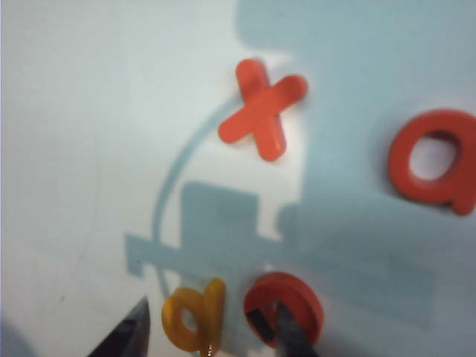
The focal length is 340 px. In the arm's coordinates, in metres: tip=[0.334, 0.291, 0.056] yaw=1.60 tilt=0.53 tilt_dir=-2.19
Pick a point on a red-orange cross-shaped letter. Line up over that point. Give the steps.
Red-orange cross-shaped letter: pixel (262, 109)
Where the gripper would land: (242, 275)
Offset right in the picture ≈ 0.009 m
Offset up in the picture ≈ 0.055 m
Picture right, in the arm's axes = (cos(yaw), sin(yaw)) = (cos(1.60), sin(1.60)) = (-0.029, 1.000)
Picture up, in the arm's axes = (-sin(yaw), cos(yaw)) = (-1.000, -0.029)
Move = offset right × picture right + offset up × picture up = 0.009 × (-0.029, 1.000) + 0.055 × (-1.000, -0.029) = (-0.055, 0.007) m
Goal = tip + move = (0.334, 0.291) + (-0.055, 0.007) = (0.279, 0.298) m
Length of the move = √((-0.055)² + 0.007²) = 0.055 m
Lined up before moving (within 0.02 m)? 0.055 ≥ 0.02, so no
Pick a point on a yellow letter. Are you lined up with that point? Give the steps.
Yellow letter: pixel (195, 316)
Where the gripper would land: (242, 275)
Offset right in the picture ≈ -0.017 m
Offset up in the picture ≈ -0.020 m
Picture right, in the arm's axes = (cos(yaw), sin(yaw)) = (cos(1.60), sin(1.60)) = (-0.029, 1.000)
Picture up, in the arm's axes = (-sin(yaw), cos(yaw)) = (-1.000, -0.029)
Move = offset right × picture right + offset up × picture up = -0.017 × (-0.029, 1.000) + (-0.020) × (-1.000, -0.029) = (0.020, -0.016) m
Goal = tip + move = (0.334, 0.291) + (0.020, -0.016) = (0.354, 0.275) m
Length of the move = √(0.020² + (-0.016)²) = 0.026 m
Lined up (within 0.02 m)? 0.026 ≥ 0.02, so no
